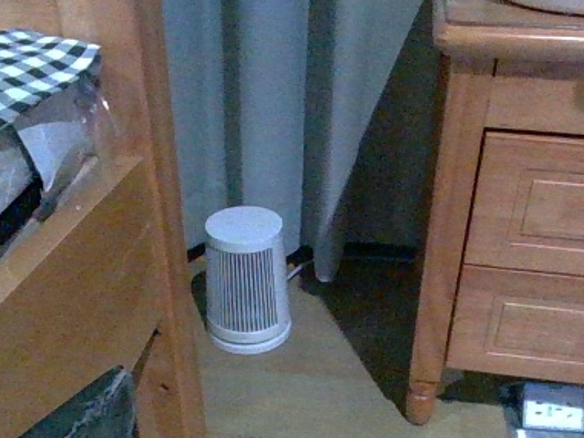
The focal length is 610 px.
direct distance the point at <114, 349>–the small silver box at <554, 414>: 55 centimeters
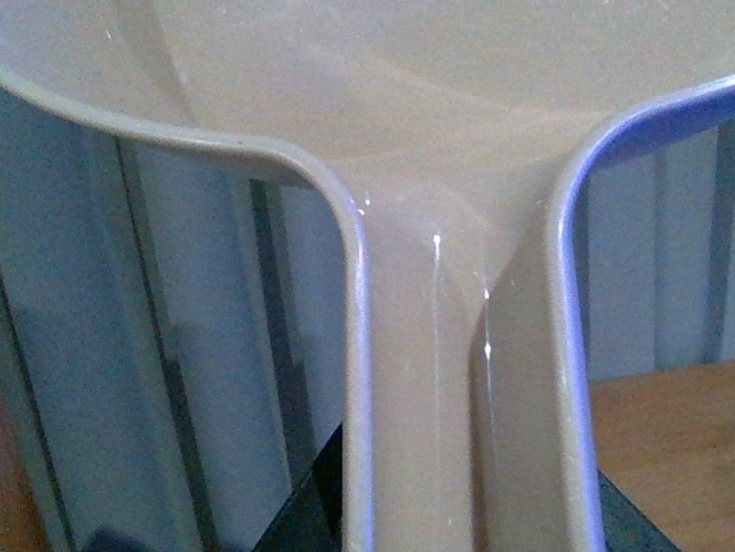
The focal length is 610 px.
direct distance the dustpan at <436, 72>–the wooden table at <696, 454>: 62 centimeters
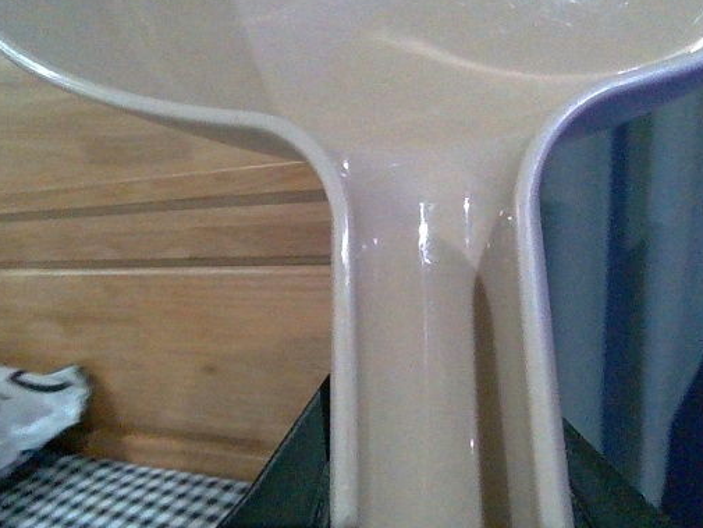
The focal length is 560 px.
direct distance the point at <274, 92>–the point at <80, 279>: 58 centimeters
